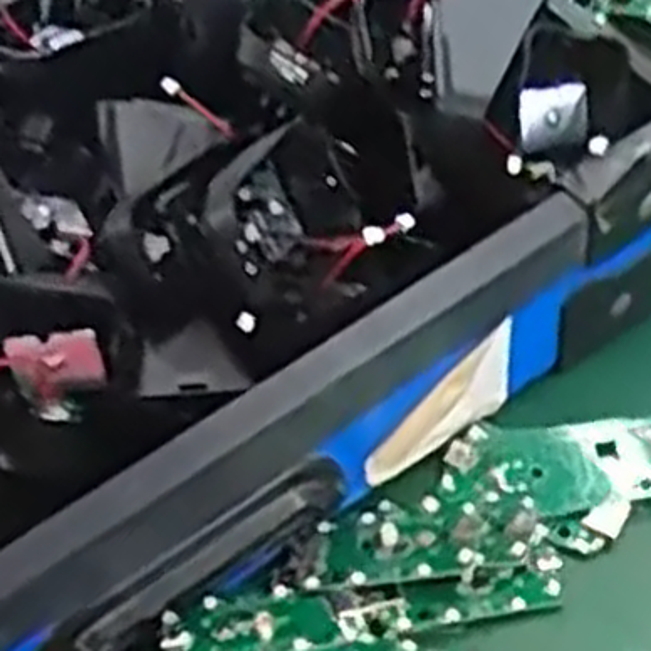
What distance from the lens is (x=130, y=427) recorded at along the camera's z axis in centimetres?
38.5

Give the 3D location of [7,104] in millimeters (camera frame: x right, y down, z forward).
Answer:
(-112, -78, 480)

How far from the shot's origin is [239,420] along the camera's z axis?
36.5cm

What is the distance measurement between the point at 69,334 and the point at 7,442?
0.128 feet

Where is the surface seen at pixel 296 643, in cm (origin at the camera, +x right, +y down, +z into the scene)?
(-0.9, 9.6, 38.0)

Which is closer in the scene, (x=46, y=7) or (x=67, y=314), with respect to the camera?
(x=67, y=314)

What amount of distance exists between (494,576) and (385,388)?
72 mm

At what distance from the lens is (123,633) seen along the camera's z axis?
1.247ft

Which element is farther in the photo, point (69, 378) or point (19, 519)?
point (69, 378)

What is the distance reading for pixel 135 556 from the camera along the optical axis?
363 millimetres

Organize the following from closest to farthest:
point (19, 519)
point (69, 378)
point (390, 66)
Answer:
1. point (19, 519)
2. point (69, 378)
3. point (390, 66)

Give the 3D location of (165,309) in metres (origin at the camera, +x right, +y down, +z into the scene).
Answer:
(-0.050, -0.004, 0.411)

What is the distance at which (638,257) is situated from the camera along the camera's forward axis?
43.5 cm

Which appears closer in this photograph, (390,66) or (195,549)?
(195,549)

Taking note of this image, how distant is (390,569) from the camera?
400 mm

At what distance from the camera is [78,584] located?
0.35m

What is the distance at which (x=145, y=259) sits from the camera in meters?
0.41

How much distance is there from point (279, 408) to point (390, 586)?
0.241ft

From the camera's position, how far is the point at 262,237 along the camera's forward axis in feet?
1.33

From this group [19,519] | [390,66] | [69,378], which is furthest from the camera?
[390,66]

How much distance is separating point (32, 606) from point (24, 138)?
7.27 inches

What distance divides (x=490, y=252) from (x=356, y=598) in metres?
0.12

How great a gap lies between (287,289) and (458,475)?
0.09 m
